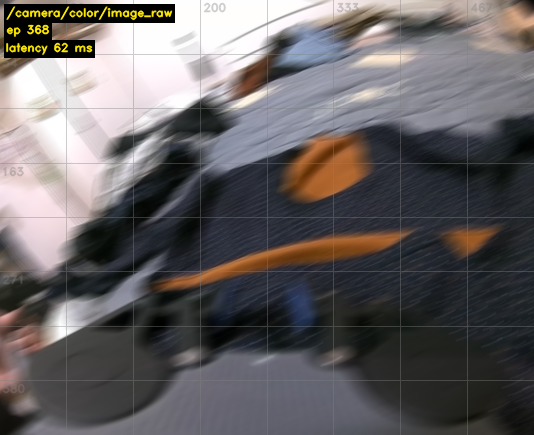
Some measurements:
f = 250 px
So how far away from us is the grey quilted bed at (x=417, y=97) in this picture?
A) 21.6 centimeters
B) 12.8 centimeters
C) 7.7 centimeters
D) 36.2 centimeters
D

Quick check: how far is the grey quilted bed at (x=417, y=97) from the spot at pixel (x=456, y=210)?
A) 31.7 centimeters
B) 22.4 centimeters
A

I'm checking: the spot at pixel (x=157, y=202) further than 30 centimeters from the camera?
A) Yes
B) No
A

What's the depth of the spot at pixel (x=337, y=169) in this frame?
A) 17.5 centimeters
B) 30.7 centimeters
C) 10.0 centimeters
B

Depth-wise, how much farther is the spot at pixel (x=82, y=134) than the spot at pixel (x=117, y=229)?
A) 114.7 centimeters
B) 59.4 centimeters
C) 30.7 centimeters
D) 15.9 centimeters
A

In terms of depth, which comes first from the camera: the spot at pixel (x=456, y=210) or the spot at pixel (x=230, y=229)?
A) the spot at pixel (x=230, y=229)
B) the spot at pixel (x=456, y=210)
B

